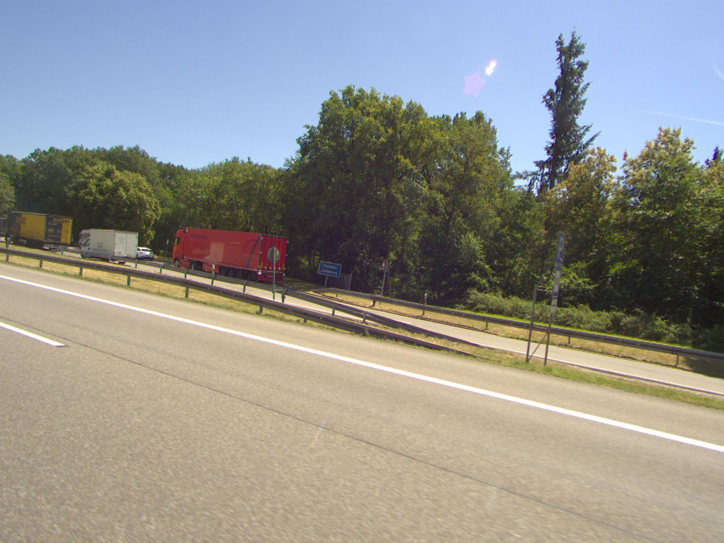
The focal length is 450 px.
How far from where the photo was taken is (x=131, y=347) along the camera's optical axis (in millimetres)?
7268

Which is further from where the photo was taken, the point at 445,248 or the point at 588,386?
the point at 445,248

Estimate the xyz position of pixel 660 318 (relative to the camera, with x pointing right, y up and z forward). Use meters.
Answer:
(17.26, -2.61, 25.03)

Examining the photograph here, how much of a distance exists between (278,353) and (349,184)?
112ft

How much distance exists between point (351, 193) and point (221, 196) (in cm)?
2202

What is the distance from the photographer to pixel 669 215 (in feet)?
93.1

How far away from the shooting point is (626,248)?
3538 cm

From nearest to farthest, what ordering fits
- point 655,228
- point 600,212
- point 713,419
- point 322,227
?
point 713,419
point 655,228
point 600,212
point 322,227

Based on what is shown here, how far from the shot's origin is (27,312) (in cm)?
965

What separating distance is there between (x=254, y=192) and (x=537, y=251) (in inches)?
1089

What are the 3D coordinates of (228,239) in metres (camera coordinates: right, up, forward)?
(-11.52, 2.64, 39.19)

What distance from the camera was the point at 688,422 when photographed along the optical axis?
6870mm

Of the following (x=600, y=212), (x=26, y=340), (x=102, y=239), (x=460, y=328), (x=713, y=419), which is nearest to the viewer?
(x=26, y=340)

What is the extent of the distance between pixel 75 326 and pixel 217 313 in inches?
220

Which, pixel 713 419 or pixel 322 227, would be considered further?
pixel 322 227

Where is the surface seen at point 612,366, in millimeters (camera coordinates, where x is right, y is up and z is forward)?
(8343, -3023, 14427)

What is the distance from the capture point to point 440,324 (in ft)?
74.9

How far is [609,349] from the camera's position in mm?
20329

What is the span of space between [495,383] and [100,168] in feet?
294

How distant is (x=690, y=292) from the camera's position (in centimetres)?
2905

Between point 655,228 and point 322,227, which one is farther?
point 322,227

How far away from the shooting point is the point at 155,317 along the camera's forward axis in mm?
11338

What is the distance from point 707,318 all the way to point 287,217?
3579 cm
